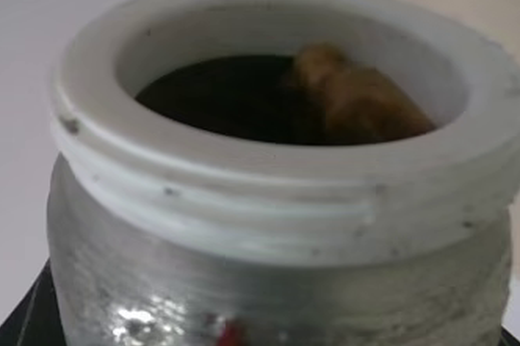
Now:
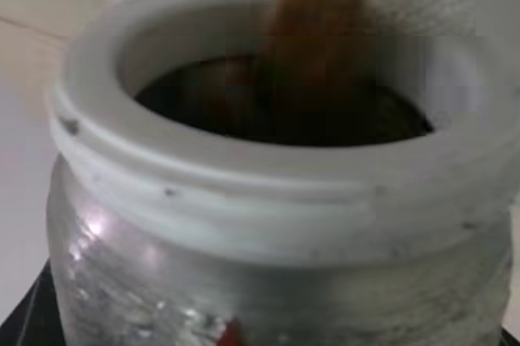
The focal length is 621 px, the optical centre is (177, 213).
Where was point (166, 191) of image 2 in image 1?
moved
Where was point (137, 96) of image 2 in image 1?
on the gripper
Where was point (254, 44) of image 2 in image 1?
moved
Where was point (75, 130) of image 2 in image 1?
on the gripper
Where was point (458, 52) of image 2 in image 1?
on the gripper
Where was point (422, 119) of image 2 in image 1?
on the gripper
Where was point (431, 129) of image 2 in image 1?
on the gripper
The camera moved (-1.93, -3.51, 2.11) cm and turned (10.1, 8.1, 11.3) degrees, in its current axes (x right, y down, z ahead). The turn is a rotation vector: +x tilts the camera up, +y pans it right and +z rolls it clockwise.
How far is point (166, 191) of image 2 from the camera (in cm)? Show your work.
Same point in image 1: it moved, so can't triangulate
Estimated depth: about 5.2 cm
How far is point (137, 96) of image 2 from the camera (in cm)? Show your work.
Same point in image 1: it moves with the camera, so can't triangulate
Estimated depth: about 6.5 cm
